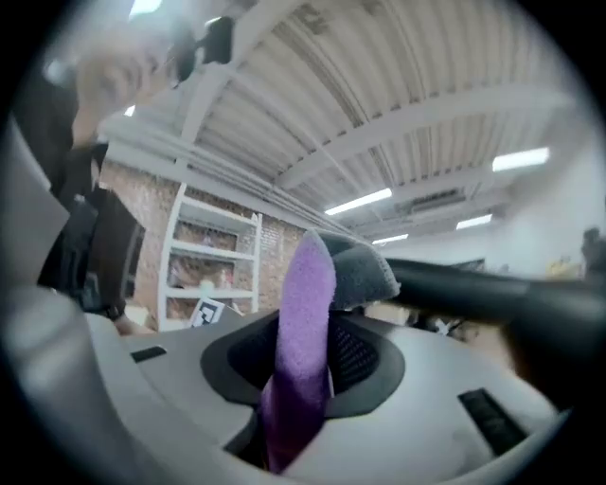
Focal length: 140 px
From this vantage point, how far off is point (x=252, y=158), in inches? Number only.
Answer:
80.5
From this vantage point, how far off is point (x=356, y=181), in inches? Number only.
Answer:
98.8
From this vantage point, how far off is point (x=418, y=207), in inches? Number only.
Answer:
112.0
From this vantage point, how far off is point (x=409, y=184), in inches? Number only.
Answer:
92.1
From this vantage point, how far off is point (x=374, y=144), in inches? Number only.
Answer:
55.7
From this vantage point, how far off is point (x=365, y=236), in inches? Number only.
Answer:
197.2
